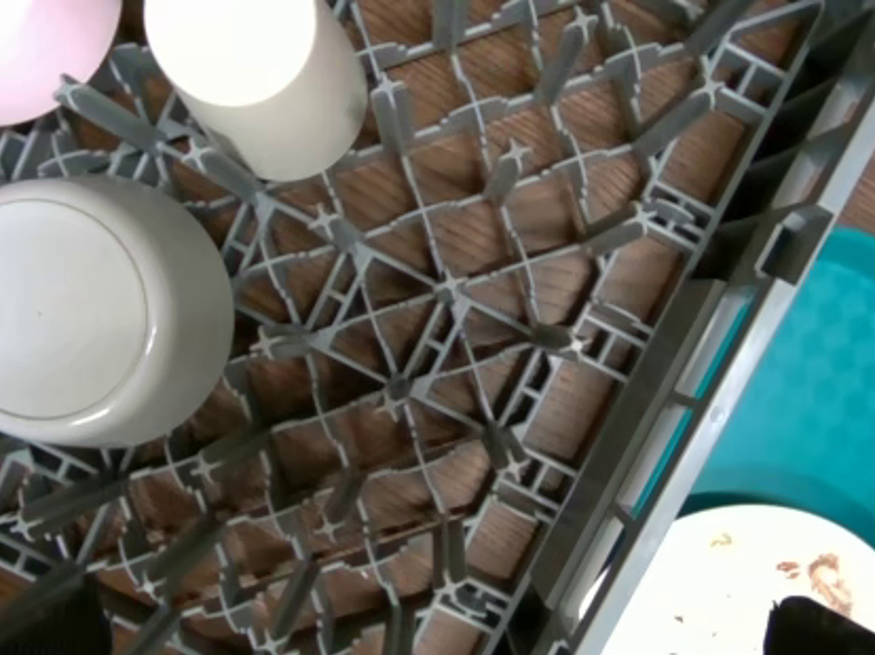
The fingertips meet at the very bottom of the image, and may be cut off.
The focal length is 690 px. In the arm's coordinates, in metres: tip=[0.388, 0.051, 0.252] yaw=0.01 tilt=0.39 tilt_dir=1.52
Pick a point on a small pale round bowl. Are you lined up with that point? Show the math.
Small pale round bowl: at (72, 286)
Spot straight below the gripper: (424, 414)
Offset right in the image ≈ -0.129 m
Offset up in the image ≈ 0.056 m
Image right, in the arm's axes = (cos(yaw), sin(yaw)) = (cos(0.01), sin(0.01)) = (1.000, 0.010)
Image up, in the arm's axes = (-sin(yaw), cos(yaw)) = (-0.010, 1.000)
Move = offset right · image right + offset up · image up = -0.129 · (1.000, 0.010) + 0.056 · (-0.010, 1.000) = (-0.130, 0.055) m
New position = tip + move = (0.388, 0.051) + (-0.130, 0.055) = (0.258, 0.106) m
Length of the move = √((-0.130)² + 0.055²) = 0.141 m
Lined up (within 0.02 m)? 0.141 ≥ 0.02, so no
